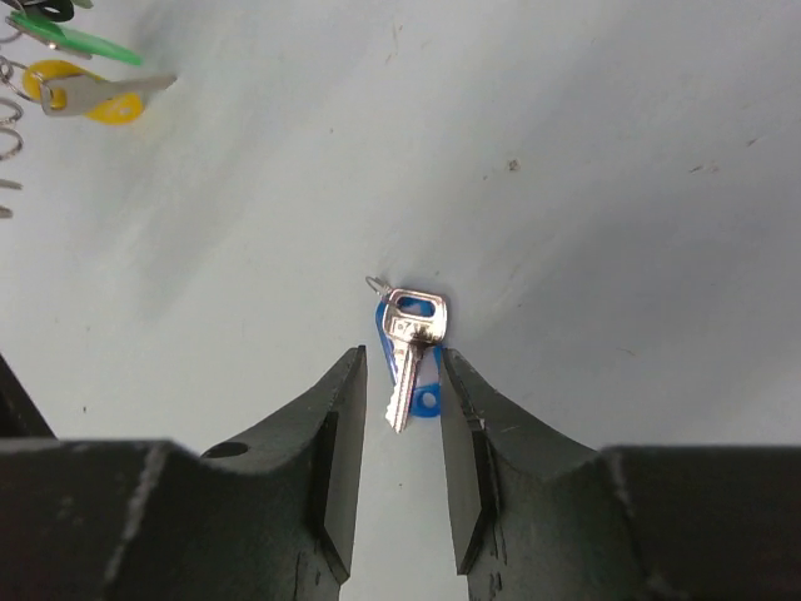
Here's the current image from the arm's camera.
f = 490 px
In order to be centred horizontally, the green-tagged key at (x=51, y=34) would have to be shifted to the right.
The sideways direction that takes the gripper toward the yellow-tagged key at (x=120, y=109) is left.
